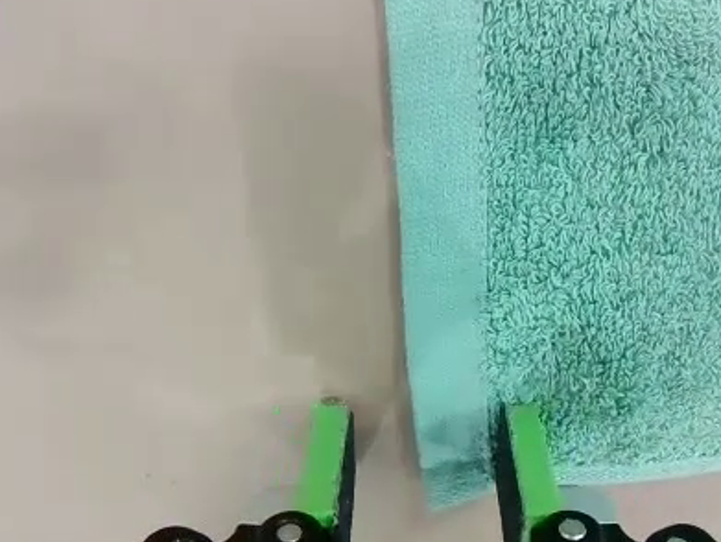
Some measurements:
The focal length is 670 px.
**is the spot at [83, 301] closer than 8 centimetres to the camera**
no

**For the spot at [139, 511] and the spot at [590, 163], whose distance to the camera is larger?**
The spot at [139, 511] sits farther back.

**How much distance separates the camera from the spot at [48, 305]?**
It's about 15.1 centimetres away.

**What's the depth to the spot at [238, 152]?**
Its depth is about 13.3 centimetres.

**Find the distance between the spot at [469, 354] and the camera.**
About 14.5 centimetres from the camera.

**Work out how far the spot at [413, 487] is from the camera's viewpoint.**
Looks like 16.3 centimetres.

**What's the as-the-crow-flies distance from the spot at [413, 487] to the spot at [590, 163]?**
My estimate is 9.1 centimetres.

